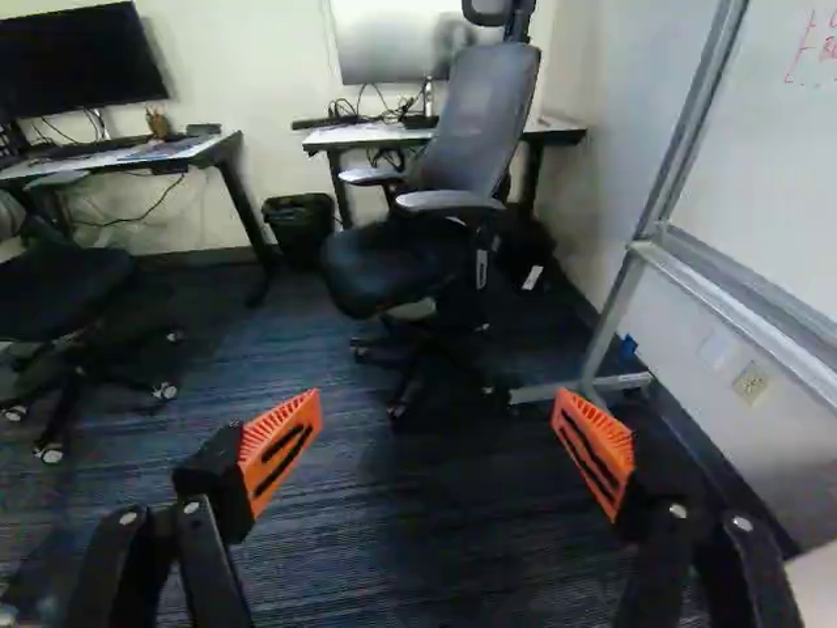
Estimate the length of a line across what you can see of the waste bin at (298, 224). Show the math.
Actual size ≈ 42.3 cm
Opposite edges: (298, 195), (298, 267)
Apparent size = 267 - 195 = 72 px
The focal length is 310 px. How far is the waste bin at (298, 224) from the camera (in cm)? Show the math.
Distance from the camera = focal length × actual size / apparent size = 310 × 42.3 / 72 = 182.1 cm
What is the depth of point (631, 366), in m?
1.272
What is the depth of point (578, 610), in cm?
72.7
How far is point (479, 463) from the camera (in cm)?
101.1
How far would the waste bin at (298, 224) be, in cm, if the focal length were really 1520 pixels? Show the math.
Distance from the camera = focal length × actual size / apparent size = 1520 × 42.3 / 72 = 893.0 cm
